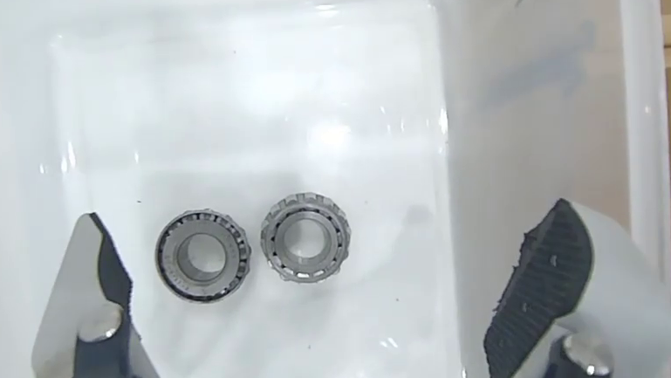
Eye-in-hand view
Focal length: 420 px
Q: If the brighter bearing at <306, 237> started tipping sideways toward the darker bearing at <201, 256>, which side of the brighter bearing at <306, 237>, left or right as the camera sees it, would need a brace?
[A] left [B] right
A: [A] left
Q: To find the brighter bearing at <306, 237> in the image after spotting the darker bearing at <201, 256>, should I look right or left?
[A] right [B] left
A: [A] right
